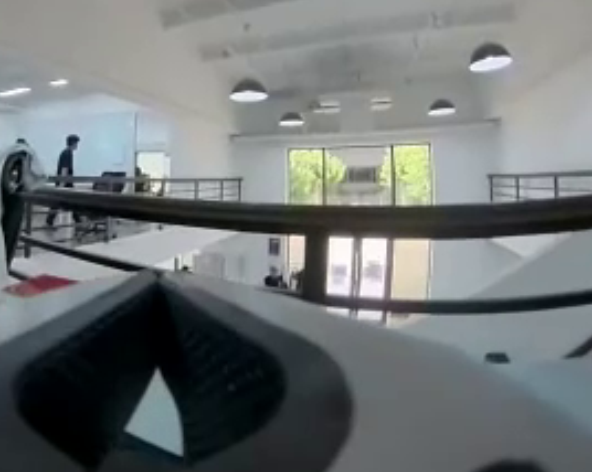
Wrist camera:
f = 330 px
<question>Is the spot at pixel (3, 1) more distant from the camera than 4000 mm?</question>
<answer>No</answer>
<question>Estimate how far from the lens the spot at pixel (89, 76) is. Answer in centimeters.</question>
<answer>314.8</answer>
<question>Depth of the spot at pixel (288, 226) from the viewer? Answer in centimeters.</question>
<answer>88.9</answer>
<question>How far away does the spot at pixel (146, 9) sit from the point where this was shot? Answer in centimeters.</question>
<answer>377.8</answer>
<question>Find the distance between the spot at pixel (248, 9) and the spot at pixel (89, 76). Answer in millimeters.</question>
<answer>2421</answer>
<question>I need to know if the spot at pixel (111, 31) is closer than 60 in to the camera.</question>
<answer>No</answer>
